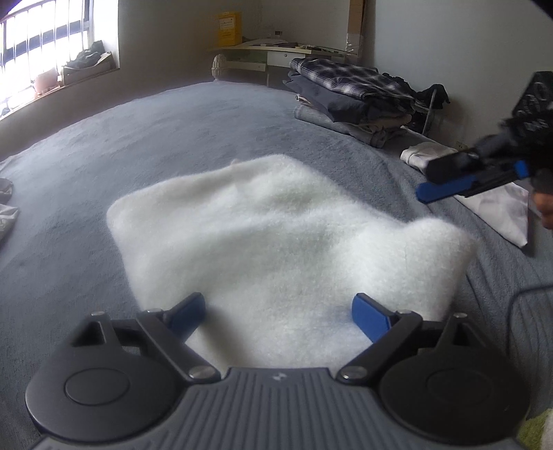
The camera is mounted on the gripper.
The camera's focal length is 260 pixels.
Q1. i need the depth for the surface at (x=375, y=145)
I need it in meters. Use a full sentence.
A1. The range from the camera to the surface at (x=375, y=145) is 0.506 m.

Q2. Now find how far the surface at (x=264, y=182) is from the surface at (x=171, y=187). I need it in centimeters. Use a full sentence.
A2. The distance from the surface at (x=171, y=187) to the surface at (x=264, y=182) is 9.4 cm.

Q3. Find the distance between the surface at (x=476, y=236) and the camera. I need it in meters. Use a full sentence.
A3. The distance between the lens and the surface at (x=476, y=236) is 0.318 m.

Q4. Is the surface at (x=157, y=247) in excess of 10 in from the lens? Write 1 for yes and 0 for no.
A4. 0

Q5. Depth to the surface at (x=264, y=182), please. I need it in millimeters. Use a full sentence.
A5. The surface at (x=264, y=182) has a depth from the camera of 248 mm.

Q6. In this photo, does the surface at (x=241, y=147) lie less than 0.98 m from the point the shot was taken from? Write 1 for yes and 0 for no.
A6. 1

